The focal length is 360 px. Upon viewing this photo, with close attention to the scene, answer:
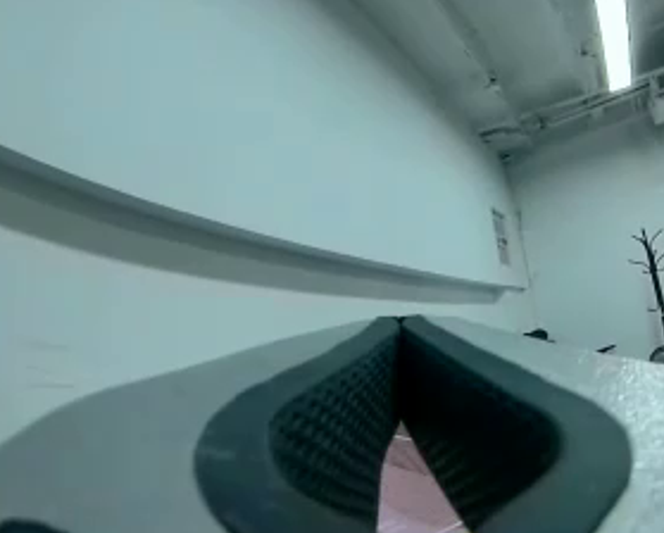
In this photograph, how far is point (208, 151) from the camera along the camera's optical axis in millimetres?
1130

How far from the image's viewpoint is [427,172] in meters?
2.367

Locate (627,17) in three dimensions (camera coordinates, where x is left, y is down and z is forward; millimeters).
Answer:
(-1920, -1479, 1445)

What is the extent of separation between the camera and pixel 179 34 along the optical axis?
1.039 m

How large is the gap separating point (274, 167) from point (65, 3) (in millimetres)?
895

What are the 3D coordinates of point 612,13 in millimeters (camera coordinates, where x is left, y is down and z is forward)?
(-1786, -1488, 1441)

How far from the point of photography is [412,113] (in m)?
2.360

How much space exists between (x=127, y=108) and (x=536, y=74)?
351.5 cm

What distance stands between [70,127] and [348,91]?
1384 mm

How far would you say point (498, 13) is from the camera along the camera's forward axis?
2115 millimetres

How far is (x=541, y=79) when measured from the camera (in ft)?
9.378

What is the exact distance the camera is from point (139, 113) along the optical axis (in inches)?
37.52

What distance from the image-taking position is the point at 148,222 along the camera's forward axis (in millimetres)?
1121

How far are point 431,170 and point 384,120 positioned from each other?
0.609 meters

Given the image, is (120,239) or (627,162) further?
(627,162)

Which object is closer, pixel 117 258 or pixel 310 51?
pixel 117 258

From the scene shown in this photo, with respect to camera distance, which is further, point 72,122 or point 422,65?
point 422,65

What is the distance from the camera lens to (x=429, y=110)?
260.0 centimetres

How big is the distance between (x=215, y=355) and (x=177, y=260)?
34.1 cm

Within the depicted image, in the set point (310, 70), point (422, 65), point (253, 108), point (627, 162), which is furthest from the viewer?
point (627, 162)

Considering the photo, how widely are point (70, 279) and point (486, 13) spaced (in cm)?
301.0

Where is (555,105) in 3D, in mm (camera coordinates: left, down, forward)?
(-2323, -1545, 2989)

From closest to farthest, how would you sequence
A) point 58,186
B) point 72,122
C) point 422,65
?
1. point 72,122
2. point 58,186
3. point 422,65
